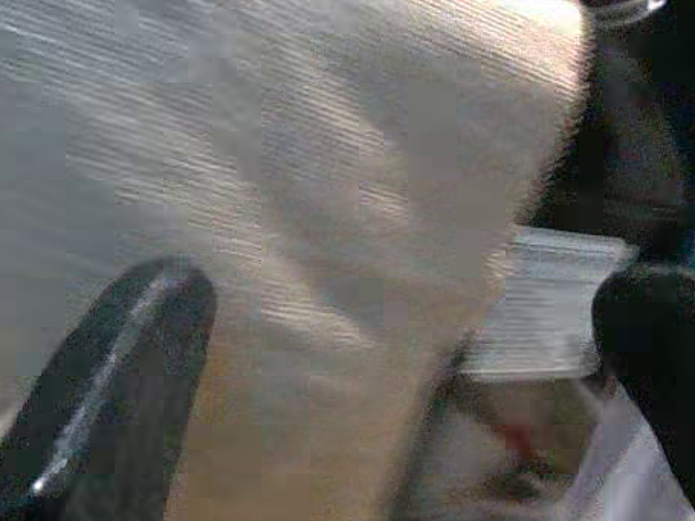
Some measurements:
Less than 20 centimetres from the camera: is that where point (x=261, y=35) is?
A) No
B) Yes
B

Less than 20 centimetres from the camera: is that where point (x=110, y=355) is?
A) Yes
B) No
A

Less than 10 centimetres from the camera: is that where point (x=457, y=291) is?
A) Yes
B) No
B

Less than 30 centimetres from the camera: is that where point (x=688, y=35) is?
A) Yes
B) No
A

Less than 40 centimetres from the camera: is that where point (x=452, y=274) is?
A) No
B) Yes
B

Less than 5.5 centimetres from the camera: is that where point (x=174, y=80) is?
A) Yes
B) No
B

